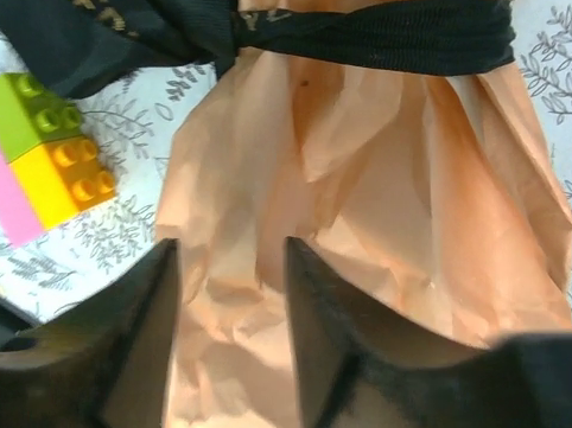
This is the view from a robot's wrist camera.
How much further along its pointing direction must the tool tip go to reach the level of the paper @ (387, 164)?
2.2 centimeters.
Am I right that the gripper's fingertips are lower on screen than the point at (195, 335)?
No.
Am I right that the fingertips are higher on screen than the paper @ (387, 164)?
No.
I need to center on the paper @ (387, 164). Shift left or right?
Right.
